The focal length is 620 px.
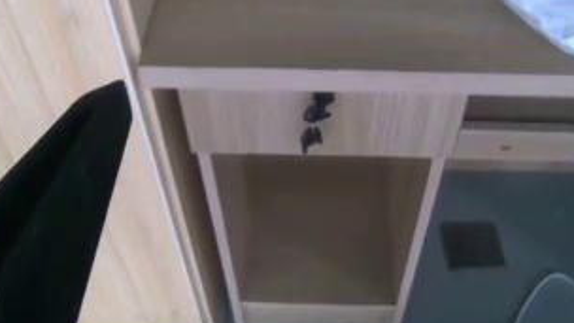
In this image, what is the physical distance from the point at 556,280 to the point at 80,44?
3.217 ft

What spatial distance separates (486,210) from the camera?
1.24 metres

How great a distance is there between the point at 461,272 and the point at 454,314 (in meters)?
0.08

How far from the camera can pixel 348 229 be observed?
1109mm

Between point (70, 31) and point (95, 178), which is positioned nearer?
point (95, 178)

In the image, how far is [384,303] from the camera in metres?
1.04

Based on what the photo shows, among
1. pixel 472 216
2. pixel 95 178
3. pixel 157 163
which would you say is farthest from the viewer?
pixel 472 216

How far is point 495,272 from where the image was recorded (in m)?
1.17

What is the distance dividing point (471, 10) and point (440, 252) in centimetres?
67.2

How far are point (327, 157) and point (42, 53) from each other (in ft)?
2.31

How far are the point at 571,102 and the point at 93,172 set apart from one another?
638mm

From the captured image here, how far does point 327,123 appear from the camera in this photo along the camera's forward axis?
0.64 meters

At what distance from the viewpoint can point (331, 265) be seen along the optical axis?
107.3 centimetres

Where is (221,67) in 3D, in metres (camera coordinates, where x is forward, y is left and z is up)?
(0.574, 0.060, 0.087)

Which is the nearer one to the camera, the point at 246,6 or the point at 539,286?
the point at 246,6

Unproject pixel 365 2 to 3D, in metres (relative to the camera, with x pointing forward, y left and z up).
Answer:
(0.629, -0.082, 0.164)

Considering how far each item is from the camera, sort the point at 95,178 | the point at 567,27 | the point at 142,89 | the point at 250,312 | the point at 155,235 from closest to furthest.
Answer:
the point at 95,178 < the point at 567,27 < the point at 142,89 < the point at 155,235 < the point at 250,312

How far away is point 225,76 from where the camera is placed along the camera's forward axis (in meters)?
0.58

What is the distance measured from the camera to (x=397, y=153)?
68.0 centimetres

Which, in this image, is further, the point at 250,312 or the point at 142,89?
the point at 250,312

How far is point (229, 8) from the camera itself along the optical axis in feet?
2.05

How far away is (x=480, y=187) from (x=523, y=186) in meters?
0.09

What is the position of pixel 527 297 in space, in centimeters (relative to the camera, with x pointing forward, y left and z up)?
(114.1, -44.9, -25.4)
